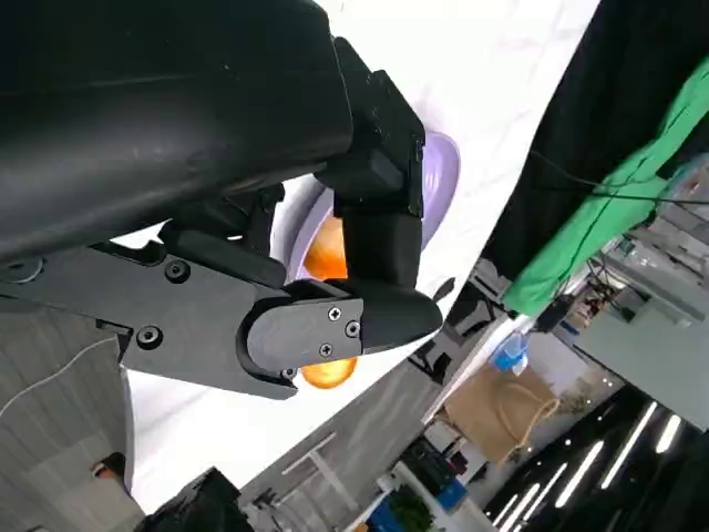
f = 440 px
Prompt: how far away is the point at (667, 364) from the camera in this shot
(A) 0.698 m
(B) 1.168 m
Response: (B) 1.168 m

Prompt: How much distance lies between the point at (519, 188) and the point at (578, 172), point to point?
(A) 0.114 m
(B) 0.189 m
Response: (A) 0.114 m

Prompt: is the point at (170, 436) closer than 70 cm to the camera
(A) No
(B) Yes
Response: (B) Yes

